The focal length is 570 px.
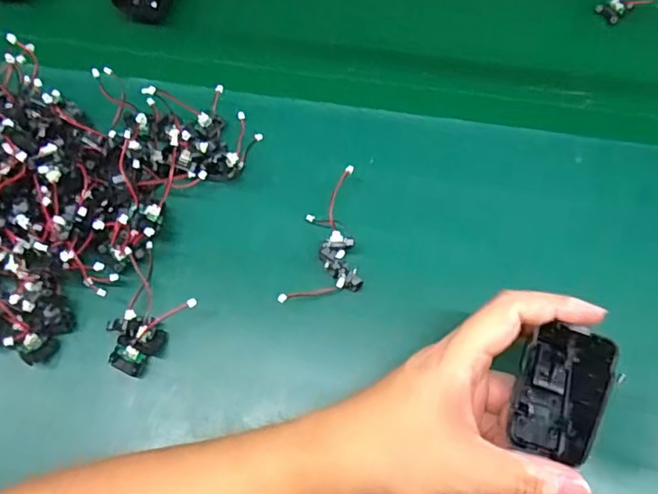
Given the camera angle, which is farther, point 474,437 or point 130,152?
point 130,152

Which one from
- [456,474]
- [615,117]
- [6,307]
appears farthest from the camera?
[615,117]

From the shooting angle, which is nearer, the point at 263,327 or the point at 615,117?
the point at 263,327

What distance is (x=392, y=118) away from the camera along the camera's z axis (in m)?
0.420

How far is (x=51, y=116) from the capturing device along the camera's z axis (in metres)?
0.368

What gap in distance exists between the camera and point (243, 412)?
0.350m

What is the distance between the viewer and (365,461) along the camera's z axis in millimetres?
279

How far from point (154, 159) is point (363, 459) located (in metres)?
0.239

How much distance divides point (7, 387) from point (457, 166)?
334 mm

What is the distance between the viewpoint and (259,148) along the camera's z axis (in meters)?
0.409

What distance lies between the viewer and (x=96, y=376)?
0.356 metres

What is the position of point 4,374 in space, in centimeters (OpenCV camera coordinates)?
(-20.4, 8.0, 35.5)

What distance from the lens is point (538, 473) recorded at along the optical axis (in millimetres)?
279

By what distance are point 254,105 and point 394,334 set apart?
0.630 ft

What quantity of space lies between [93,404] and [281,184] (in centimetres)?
18.8

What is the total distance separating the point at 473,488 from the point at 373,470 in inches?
1.98

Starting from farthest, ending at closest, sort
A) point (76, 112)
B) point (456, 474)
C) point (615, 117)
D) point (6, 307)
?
point (615, 117) → point (76, 112) → point (6, 307) → point (456, 474)

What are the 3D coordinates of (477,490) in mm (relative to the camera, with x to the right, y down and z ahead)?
(73, 120, 278)

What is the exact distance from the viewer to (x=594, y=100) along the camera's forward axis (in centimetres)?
55.6

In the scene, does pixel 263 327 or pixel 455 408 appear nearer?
pixel 455 408

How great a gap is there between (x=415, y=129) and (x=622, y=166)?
5.90 inches

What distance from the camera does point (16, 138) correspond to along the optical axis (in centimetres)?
34.3

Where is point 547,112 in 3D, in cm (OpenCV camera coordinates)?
(22.4, -13.8, 57.8)
